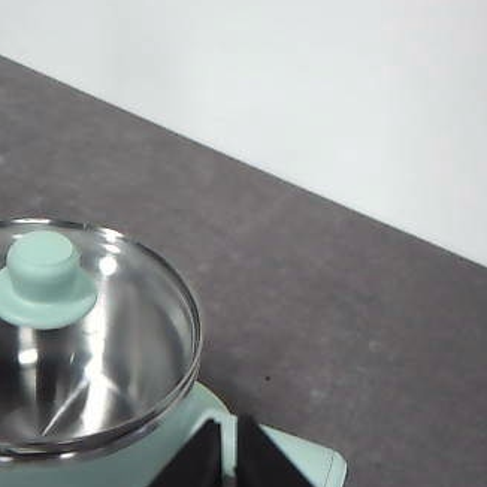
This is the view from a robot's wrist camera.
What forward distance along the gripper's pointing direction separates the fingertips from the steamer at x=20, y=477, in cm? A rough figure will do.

12 cm

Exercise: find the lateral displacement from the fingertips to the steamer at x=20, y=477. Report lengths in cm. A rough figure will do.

8 cm left

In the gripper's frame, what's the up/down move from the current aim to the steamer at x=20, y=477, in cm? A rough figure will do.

10 cm down

